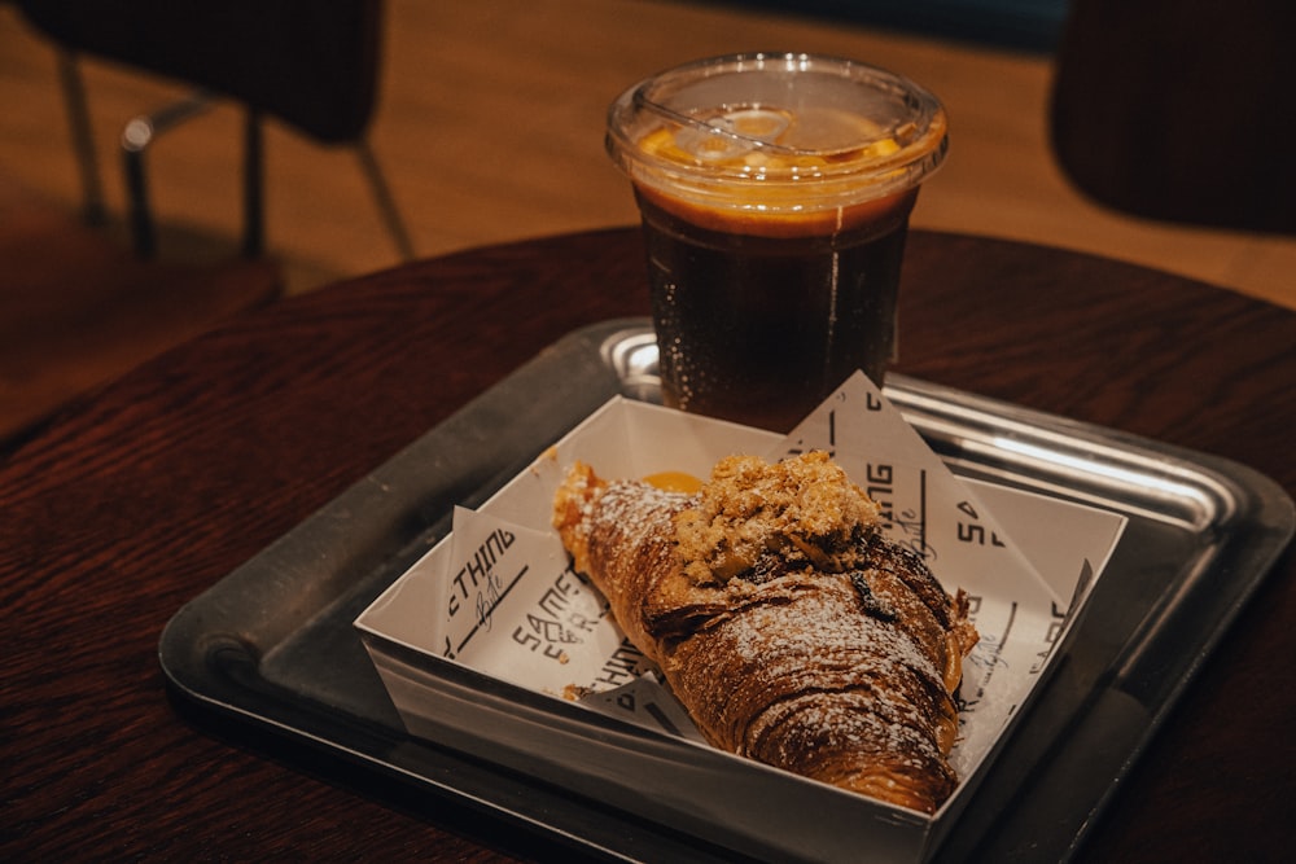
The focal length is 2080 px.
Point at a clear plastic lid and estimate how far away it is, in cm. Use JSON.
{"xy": [778, 134], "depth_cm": 60.8}
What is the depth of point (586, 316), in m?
0.727
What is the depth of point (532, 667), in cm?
56.1
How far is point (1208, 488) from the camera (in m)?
0.610
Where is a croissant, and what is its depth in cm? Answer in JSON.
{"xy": [783, 619], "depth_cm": 52.3}
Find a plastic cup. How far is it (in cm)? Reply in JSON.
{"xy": [773, 222], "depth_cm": 58.6}
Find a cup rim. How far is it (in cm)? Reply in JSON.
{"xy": [774, 179], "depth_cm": 57.7}
